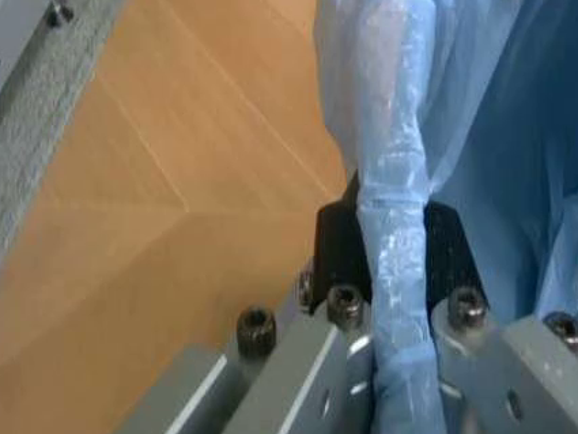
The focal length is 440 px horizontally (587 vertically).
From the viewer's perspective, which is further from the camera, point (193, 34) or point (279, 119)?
point (193, 34)

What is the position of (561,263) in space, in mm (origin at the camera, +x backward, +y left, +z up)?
(-241, -161, -21)

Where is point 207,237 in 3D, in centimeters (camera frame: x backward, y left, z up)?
(-55.0, 9.7, -1.8)

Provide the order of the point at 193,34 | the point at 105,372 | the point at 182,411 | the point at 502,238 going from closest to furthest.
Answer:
the point at 182,411 → the point at 502,238 → the point at 105,372 → the point at 193,34

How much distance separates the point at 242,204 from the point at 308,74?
20.0cm

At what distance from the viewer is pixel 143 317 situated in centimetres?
50.8

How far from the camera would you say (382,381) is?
0.089 m

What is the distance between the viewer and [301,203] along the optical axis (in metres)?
0.560

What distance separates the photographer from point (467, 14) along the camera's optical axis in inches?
4.57

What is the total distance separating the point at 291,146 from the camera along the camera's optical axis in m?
0.608

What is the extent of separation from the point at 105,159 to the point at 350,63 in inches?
22.74

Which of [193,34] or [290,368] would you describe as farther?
[193,34]

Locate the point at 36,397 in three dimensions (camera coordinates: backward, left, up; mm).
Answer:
(-479, 252, -136)

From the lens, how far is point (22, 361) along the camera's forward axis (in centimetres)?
49.9

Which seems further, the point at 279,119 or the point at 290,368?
the point at 279,119

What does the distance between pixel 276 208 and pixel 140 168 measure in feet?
0.632

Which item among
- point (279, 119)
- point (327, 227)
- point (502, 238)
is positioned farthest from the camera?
point (279, 119)

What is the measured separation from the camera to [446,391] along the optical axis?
0.091m

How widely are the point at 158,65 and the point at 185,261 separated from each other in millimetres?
287

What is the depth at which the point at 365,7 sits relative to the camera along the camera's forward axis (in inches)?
4.10

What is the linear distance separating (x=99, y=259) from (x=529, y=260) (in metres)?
0.473

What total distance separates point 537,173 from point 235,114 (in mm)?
473

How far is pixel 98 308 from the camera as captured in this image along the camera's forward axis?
520 millimetres
